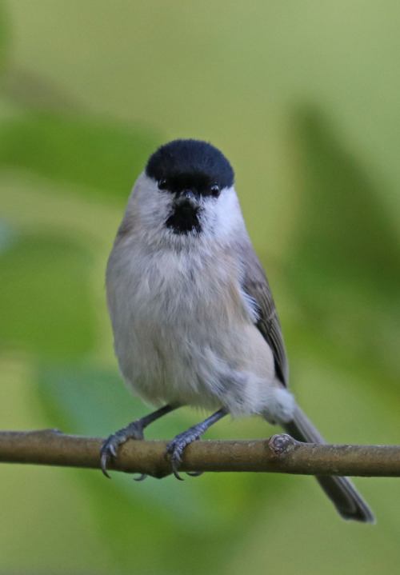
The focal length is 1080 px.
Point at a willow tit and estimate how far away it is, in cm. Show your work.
Position in the image: (200, 309)
Edges: (149, 159), (344, 517)
Size in the image = sqrt((344 - 149)**2 + (517 - 159)**2) = 408 px
Physical size ~ 11.0 cm
Depth = focal length * physical size / size in the image = 1080 * 11.0 / 408 = 29.1 cm
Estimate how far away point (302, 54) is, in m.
0.31
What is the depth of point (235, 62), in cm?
34.6
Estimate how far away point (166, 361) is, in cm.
28.6
